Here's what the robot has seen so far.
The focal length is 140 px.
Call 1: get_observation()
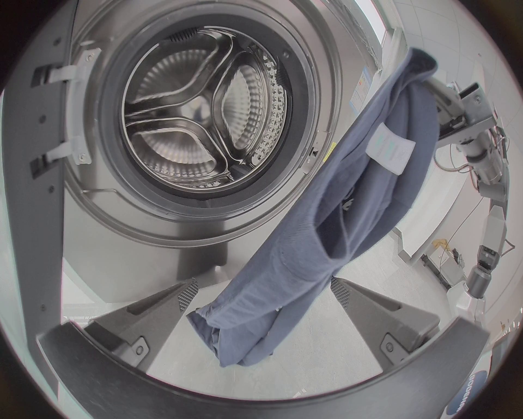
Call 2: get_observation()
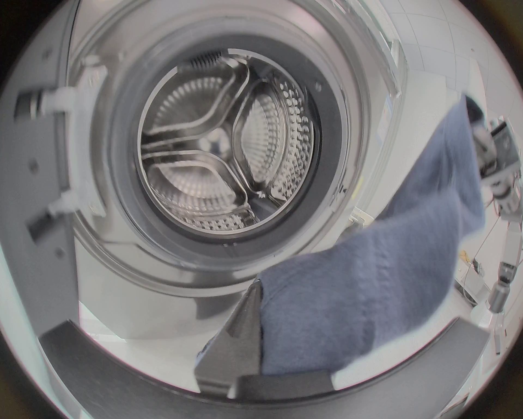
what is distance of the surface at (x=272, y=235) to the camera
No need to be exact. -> approx. 27 centimetres
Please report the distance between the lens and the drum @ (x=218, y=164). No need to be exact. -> approx. 40 centimetres
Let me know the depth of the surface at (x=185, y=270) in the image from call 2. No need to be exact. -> approx. 17 centimetres
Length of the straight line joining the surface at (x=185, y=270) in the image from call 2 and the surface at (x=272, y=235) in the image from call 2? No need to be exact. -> approx. 16 centimetres
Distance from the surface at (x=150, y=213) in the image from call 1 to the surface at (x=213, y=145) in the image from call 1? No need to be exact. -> approx. 34 centimetres
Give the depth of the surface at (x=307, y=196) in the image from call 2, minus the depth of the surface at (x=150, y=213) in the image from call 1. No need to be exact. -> 10 centimetres
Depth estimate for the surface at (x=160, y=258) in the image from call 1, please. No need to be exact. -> approx. 23 centimetres
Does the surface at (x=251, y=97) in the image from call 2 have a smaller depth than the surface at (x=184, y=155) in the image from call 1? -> yes
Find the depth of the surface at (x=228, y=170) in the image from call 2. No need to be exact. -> approx. 42 centimetres
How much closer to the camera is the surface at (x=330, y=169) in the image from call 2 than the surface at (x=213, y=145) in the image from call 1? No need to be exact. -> 20 centimetres
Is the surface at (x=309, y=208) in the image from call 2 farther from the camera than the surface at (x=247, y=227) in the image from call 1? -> no
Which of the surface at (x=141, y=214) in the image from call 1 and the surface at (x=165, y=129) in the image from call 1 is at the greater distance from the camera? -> the surface at (x=165, y=129) in the image from call 1
